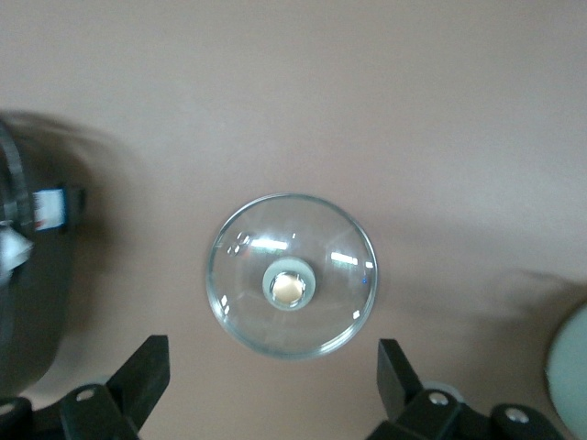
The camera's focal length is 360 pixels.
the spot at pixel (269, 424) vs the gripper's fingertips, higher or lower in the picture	lower
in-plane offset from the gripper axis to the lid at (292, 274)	right: 4 mm and down: 31 mm
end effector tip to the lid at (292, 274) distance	305 mm
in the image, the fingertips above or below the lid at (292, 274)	below
